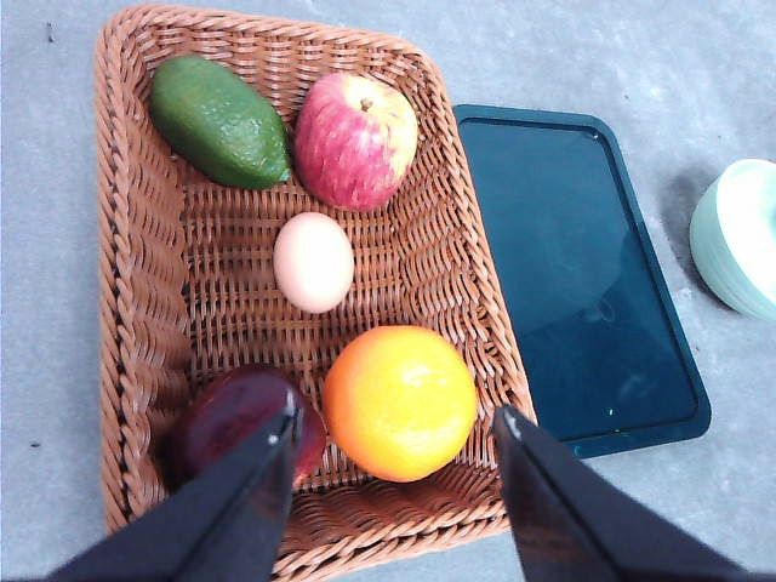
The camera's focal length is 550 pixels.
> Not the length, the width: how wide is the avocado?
~2.1 in
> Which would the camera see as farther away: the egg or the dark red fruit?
the egg
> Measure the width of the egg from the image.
~1.7 in
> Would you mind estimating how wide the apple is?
~2.7 in
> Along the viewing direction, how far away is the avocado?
~11.5 in
